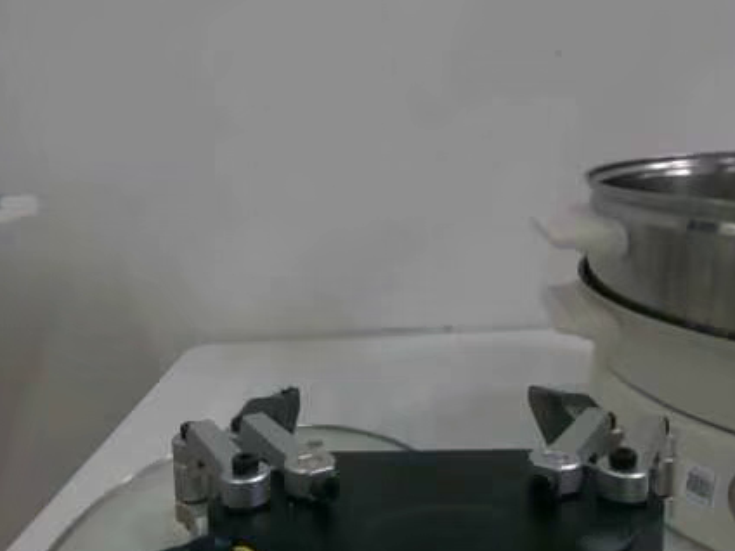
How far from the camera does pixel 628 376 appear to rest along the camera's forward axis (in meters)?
0.35

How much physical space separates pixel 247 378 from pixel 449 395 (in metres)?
0.22

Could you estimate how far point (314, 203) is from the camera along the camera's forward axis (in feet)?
2.25

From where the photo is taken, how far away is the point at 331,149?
0.67 metres

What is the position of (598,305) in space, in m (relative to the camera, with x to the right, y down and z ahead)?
(0.150, 0.020, 0.363)

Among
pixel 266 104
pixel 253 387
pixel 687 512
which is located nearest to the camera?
pixel 687 512

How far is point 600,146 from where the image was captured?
649 mm

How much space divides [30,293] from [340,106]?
46.1 cm

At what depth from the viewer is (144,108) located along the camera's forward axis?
0.66m

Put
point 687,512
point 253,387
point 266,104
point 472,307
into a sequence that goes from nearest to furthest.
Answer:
point 687,512
point 253,387
point 266,104
point 472,307

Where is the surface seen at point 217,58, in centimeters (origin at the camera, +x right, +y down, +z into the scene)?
(-16.9, -24.5, 64.2)

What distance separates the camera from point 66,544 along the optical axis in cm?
40.2

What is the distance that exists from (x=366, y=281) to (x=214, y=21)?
0.34m

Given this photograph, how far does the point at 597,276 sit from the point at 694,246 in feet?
0.29

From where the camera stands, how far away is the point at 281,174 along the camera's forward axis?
0.68 m

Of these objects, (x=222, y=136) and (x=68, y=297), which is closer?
(x=222, y=136)

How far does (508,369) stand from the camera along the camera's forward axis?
0.60m

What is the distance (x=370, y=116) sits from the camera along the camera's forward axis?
652 mm

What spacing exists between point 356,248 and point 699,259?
450 millimetres

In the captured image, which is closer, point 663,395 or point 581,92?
point 663,395

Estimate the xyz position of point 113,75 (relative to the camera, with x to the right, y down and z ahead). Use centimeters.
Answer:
(-29.0, -22.9, 65.4)

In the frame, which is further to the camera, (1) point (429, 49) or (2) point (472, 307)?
(2) point (472, 307)

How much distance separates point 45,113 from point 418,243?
0.46 metres
